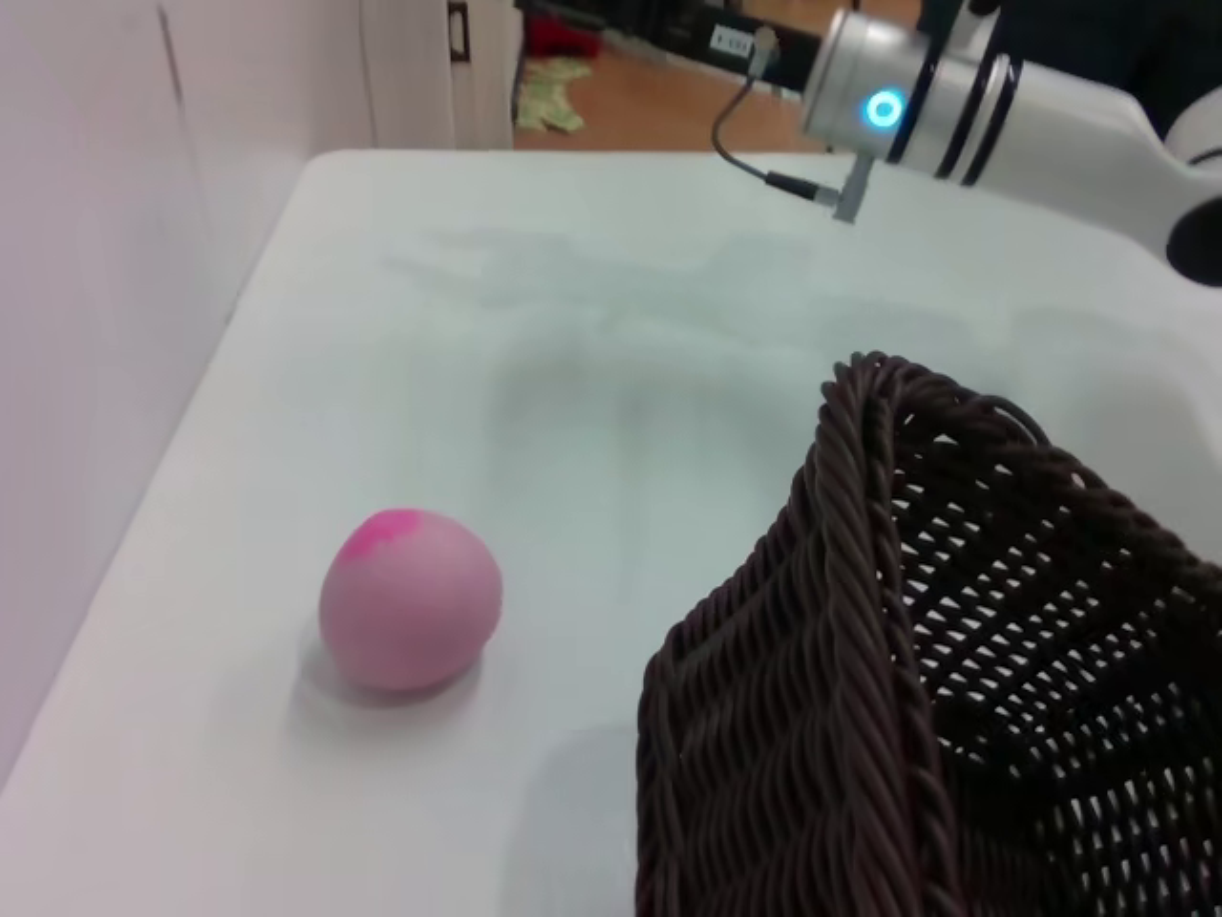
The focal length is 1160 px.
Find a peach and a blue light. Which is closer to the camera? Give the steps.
Peach: pixel (405, 598), depth ≈ 39.7 cm
Blue light: pixel (884, 109), depth ≈ 47.7 cm
Comparison: 39.7 < 47.7
Closer: peach
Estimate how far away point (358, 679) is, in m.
0.42
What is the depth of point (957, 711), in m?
0.40
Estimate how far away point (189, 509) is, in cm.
52.4
